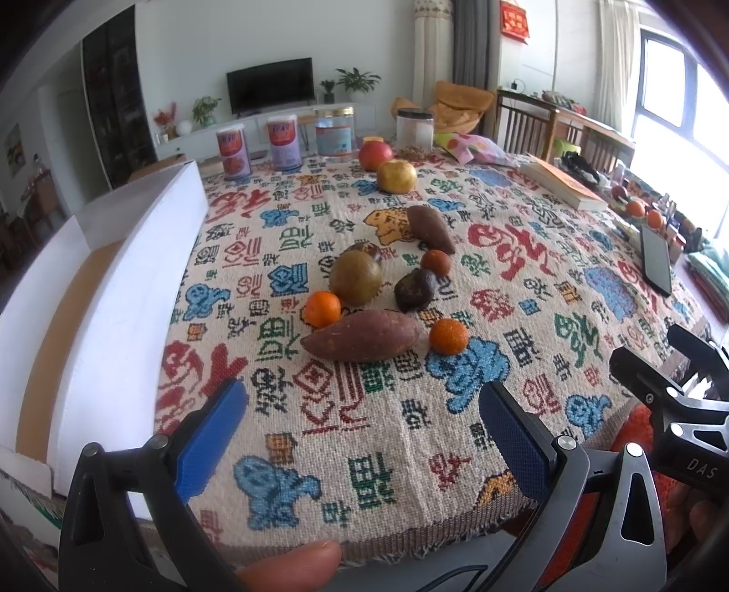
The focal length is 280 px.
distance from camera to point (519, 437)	2.9 inches
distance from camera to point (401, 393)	8.1 inches
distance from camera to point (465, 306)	10.4 inches
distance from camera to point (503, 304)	10.4 inches
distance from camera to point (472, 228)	14.5 inches
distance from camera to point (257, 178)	20.7 inches
